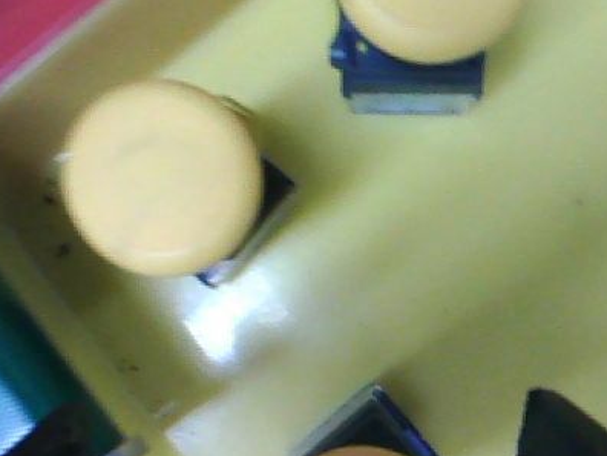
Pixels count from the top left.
Let me know the depth of pixel [218, 280]. Tell me briefly.
=> Maybe 201 millimetres.
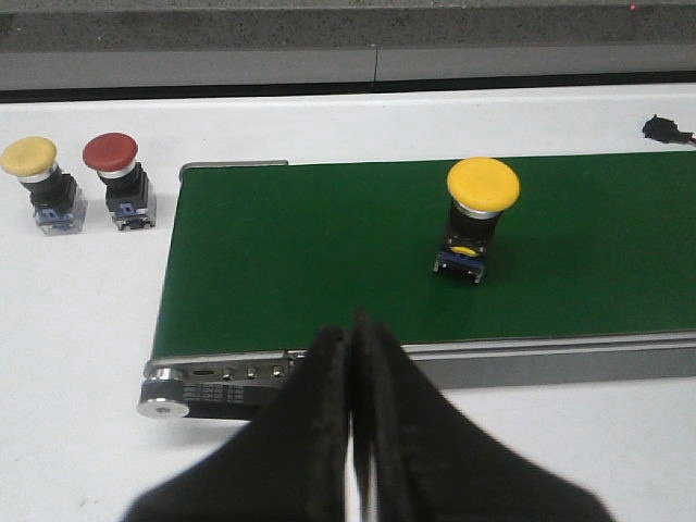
Let me know the depth of pixel [589, 470]. Tell me briefly.
=> Maybe 336 millimetres.
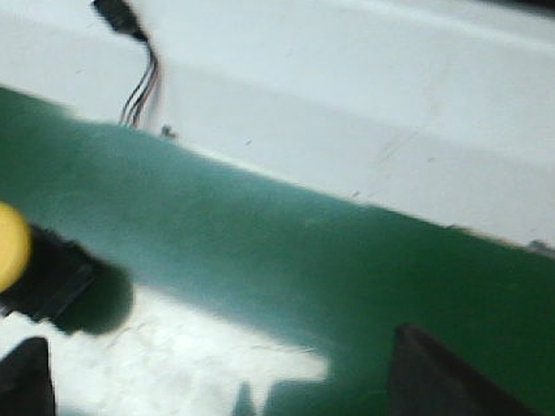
Let me know the depth of pixel [376, 142]. Tell me briefly.
=> Maybe 387 millimetres.
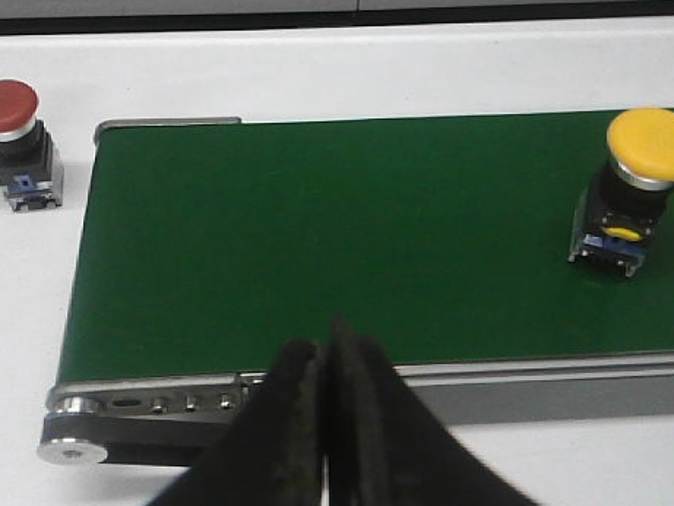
Let me know the depth of pixel [347, 464]. Tell me briefly.
=> Maybe 97 millimetres.
